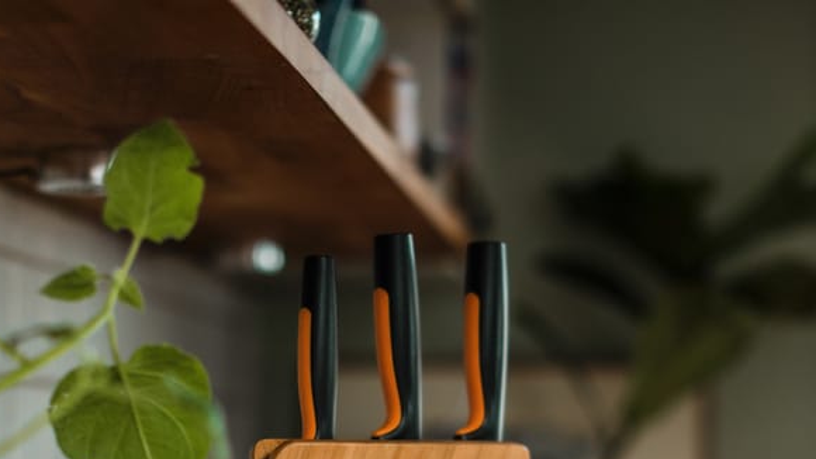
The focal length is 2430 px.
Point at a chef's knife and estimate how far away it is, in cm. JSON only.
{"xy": [397, 334], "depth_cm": 134.0}
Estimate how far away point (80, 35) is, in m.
1.214
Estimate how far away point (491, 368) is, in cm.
137.2
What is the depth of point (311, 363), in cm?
132.2
